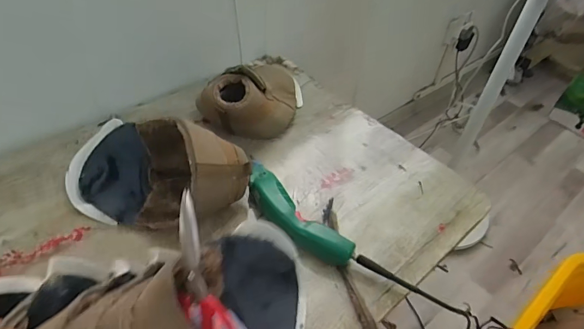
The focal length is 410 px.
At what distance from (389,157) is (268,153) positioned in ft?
0.756

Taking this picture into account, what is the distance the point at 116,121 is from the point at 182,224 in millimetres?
344

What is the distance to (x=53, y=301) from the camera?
1.360ft

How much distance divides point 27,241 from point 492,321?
110.8 cm

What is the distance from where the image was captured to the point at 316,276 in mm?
577

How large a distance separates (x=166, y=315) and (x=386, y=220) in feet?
1.324

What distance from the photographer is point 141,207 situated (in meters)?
0.620

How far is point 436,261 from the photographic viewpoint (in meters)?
0.616

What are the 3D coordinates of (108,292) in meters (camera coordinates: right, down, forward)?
(-0.181, 0.126, 0.403)

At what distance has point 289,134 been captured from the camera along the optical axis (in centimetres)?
80.9

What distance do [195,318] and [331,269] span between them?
0.811 ft

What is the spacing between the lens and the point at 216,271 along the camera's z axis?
1.410 feet

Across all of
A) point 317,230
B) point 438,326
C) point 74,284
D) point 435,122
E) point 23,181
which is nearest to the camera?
point 74,284

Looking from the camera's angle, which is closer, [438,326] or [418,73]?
[438,326]

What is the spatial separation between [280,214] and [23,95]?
488mm

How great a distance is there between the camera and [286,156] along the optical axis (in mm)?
762

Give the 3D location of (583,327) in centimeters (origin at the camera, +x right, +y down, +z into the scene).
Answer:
(52.0, 29.1, 72.9)

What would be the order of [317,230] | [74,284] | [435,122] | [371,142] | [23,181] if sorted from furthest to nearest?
[435,122] → [371,142] → [23,181] → [317,230] → [74,284]

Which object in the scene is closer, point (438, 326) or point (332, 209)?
point (332, 209)

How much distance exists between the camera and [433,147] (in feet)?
5.582

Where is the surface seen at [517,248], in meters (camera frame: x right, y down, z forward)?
(0.729, 0.270, 1.320)

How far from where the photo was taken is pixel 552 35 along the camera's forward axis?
6.120 ft

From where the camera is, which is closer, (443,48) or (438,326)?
(438,326)
